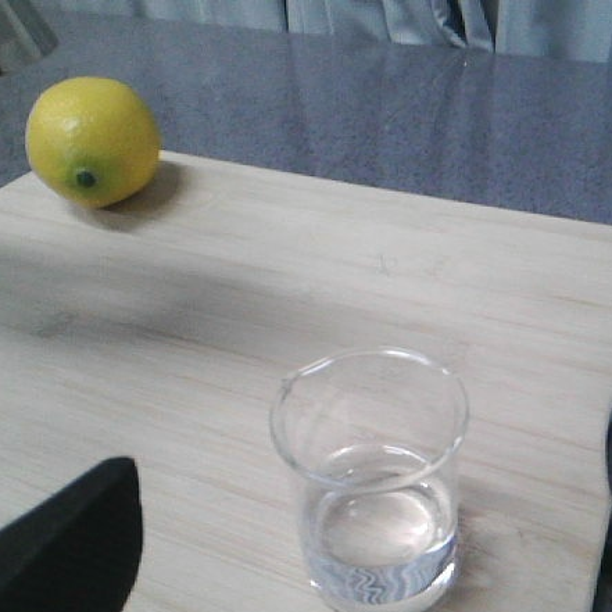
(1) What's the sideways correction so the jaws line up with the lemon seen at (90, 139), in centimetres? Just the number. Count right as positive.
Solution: -15.7
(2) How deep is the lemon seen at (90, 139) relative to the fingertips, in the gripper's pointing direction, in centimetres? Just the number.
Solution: 26.5
